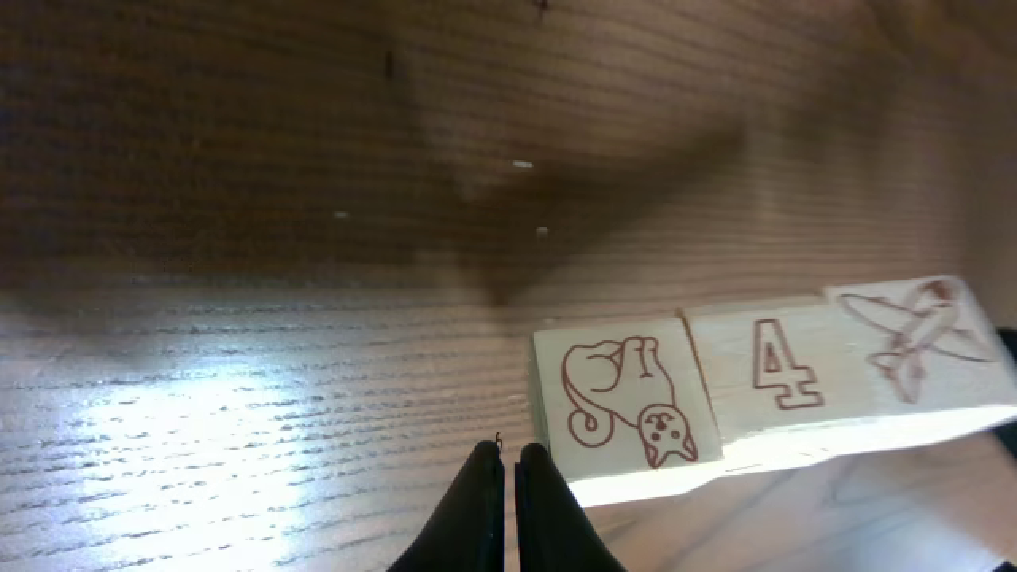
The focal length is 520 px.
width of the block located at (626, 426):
30 mm
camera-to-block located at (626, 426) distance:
86 mm
